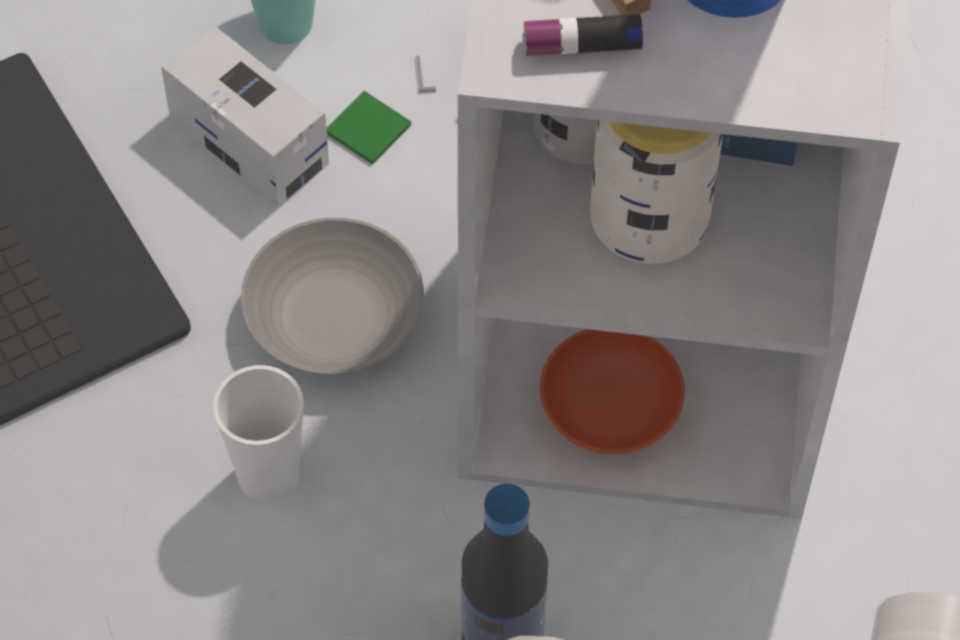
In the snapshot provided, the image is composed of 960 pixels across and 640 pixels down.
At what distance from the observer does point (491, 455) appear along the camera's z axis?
1.94 meters

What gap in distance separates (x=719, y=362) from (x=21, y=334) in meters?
0.55

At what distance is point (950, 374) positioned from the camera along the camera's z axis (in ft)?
6.52

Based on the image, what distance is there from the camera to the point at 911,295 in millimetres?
2024

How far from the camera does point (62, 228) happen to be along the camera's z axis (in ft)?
6.68

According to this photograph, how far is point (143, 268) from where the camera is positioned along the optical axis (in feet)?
6.62

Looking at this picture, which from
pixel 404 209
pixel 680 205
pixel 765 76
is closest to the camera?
pixel 765 76

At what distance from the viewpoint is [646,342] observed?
1957 mm

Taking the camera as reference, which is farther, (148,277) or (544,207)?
(148,277)

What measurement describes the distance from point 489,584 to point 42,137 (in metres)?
0.61

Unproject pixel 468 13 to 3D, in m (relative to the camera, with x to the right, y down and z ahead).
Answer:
(-0.010, -0.261, 2.164)

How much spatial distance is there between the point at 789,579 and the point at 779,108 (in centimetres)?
50.8

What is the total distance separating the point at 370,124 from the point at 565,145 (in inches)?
14.70

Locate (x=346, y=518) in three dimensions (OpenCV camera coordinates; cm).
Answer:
(-10.1, 15.0, 192.0)

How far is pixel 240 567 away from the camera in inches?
74.74

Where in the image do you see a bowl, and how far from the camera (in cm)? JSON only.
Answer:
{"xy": [332, 295], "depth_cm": 201.5}

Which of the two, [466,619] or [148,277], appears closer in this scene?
[466,619]

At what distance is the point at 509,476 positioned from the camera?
1927 millimetres

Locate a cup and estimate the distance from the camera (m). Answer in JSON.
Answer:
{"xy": [261, 417], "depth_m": 1.907}
